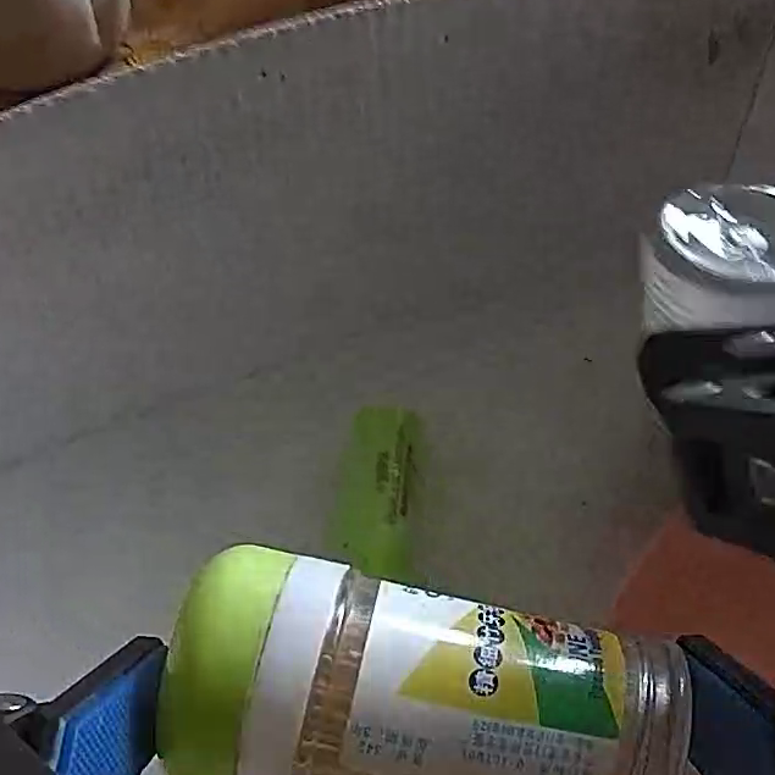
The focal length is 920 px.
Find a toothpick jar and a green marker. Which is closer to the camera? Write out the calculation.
Toothpick jar: at (431, 706), depth ≈ 12.3 cm
Green marker: at (378, 486), depth ≈ 22.4 cm
Depths: 12.3 < 22.4
Closer to the camera: toothpick jar
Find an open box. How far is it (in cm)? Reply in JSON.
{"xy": [236, 254], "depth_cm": 21.3}
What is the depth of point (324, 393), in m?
0.247
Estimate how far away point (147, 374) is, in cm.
23.1
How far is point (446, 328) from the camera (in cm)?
25.8
